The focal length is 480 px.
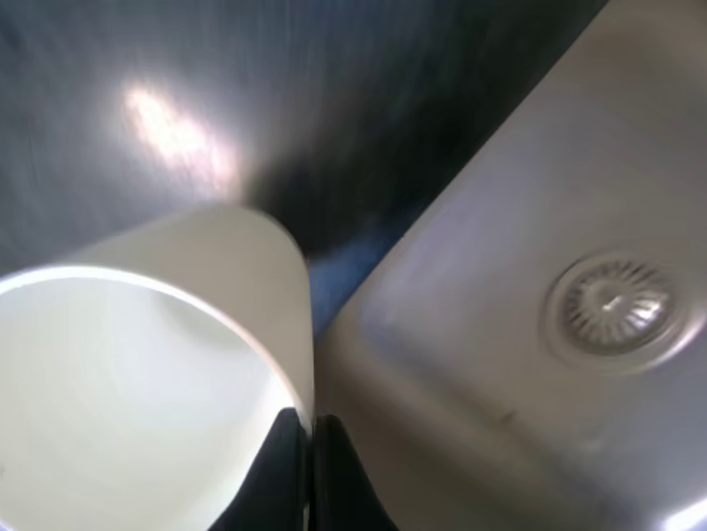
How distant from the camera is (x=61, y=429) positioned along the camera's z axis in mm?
107

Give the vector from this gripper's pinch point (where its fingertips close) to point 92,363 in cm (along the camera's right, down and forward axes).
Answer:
(-6.0, -0.9, 2.5)

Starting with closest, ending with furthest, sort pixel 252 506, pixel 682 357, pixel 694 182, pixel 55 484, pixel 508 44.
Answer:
pixel 252 506, pixel 55 484, pixel 508 44, pixel 694 182, pixel 682 357

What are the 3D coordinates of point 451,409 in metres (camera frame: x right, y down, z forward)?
(0.043, 0.063, 0.217)

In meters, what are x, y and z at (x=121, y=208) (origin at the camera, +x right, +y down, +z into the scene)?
(-0.101, -0.025, 0.201)

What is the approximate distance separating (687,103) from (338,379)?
0.17m

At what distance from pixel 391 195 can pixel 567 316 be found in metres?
0.09

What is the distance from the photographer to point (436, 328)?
0.22 m

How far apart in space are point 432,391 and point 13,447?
164 mm

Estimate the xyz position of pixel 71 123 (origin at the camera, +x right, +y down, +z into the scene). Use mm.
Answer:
(-116, -59, 188)

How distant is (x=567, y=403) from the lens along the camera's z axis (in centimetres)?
22.9

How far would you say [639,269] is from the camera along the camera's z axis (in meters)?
0.20

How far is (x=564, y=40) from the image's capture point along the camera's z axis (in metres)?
0.17

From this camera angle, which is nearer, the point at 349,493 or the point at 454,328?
the point at 349,493

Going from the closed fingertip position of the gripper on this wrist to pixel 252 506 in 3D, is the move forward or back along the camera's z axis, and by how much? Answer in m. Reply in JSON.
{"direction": "back", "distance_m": 0.032}

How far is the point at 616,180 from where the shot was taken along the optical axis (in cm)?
19.1

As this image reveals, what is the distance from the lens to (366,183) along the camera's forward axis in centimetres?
18.9

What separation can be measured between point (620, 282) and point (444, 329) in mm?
73

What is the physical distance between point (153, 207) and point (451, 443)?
16.8cm

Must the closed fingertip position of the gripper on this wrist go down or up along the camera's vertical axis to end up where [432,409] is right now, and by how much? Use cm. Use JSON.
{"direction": "down", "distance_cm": 2.8}

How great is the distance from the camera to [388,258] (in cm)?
20.4

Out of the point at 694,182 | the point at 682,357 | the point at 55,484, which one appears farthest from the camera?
the point at 682,357

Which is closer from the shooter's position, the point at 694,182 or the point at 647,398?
the point at 694,182

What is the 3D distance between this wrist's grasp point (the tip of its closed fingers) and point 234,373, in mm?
64

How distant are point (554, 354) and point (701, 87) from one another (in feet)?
0.37

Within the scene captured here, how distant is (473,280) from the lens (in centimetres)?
20.8
